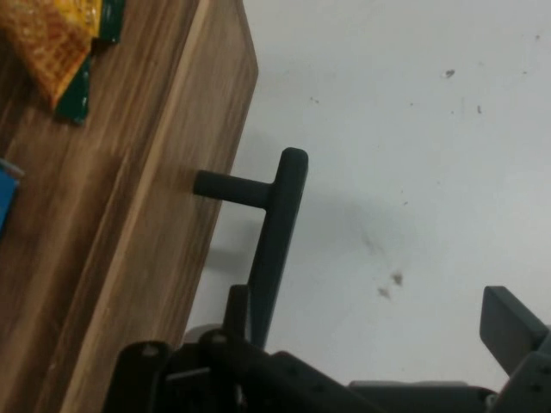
the surface at (442, 142) observed depth: 34.2 cm
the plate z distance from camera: can't see any plate
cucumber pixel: not found
handle in view: yes
